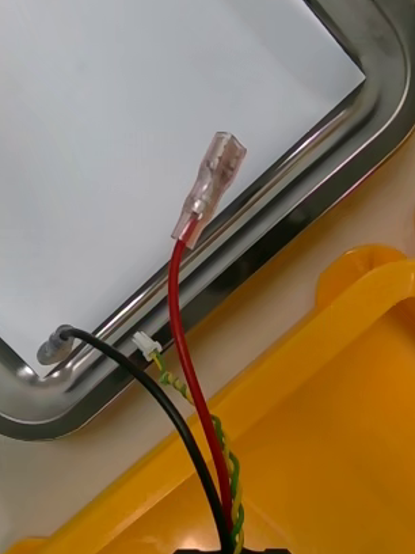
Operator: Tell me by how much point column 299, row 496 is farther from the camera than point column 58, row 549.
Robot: 2.3 inches
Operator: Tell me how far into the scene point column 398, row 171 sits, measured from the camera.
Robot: 9.7 inches
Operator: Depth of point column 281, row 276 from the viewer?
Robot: 10.3 inches
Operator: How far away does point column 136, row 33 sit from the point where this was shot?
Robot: 9.3 inches
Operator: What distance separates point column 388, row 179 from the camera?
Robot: 9.7 inches
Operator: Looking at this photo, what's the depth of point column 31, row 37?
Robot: 9.4 inches
